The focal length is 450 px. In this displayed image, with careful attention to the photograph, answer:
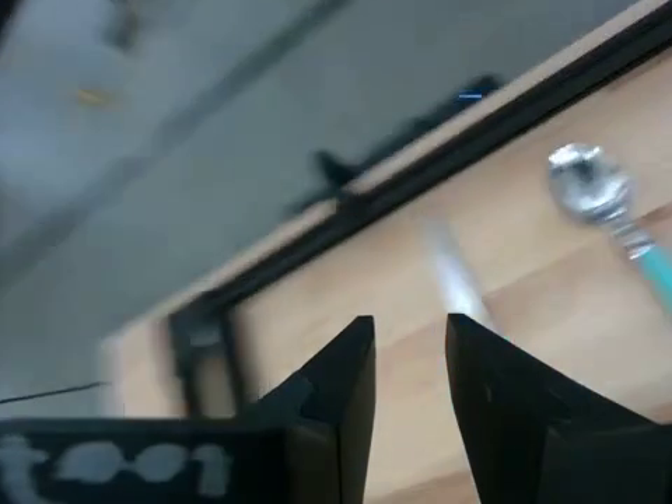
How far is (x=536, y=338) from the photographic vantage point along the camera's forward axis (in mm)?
287

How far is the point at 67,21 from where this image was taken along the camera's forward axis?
3.07m

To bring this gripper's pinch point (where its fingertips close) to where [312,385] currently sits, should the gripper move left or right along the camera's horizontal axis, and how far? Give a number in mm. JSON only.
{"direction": "left", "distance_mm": 23}

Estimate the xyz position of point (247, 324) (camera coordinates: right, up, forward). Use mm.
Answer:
(-81, -67, 428)

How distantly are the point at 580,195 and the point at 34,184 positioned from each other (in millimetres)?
3180

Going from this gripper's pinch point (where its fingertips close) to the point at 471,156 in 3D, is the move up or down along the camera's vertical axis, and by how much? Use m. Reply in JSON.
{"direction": "up", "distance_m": 0.094}

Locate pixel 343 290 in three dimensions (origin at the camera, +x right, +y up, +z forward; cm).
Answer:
(0.7, -3.2, 37.9)

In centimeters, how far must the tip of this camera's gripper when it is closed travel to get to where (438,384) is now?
22.7

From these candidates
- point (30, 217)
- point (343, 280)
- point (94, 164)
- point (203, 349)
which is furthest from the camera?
point (30, 217)

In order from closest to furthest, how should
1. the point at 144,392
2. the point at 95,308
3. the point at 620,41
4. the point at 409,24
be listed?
1. the point at 620,41
2. the point at 144,392
3. the point at 409,24
4. the point at 95,308

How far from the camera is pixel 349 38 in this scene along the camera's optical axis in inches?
67.03

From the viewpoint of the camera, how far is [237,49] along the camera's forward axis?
2.06 metres

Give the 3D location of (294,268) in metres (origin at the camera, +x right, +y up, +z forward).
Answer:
(-0.036, -0.015, 0.413)

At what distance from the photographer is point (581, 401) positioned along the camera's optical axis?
6.2cm

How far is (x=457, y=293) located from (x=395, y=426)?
106 millimetres

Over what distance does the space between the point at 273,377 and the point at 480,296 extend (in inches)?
7.55

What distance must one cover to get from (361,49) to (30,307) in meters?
2.13

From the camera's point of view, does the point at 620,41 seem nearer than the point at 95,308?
Yes

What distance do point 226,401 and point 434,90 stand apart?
1.28m

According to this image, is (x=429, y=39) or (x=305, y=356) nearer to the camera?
(x=305, y=356)

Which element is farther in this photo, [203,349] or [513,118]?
[203,349]

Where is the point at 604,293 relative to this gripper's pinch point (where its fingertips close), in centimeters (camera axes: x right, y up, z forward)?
(15.0, -0.6, 16.4)

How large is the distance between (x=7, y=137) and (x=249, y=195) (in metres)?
2.36

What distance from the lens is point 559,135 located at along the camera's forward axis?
312 millimetres

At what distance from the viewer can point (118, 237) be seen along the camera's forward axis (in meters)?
2.19

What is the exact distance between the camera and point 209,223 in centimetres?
186.8

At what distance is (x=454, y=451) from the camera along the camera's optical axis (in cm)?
29.8
